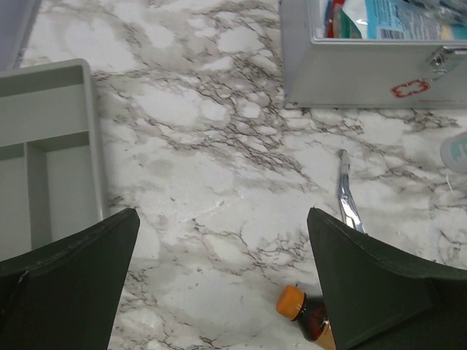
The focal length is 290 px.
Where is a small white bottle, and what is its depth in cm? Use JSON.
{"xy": [453, 151], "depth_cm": 31.9}
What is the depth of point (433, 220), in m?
0.320
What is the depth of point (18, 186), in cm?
31.6
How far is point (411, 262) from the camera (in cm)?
7.7
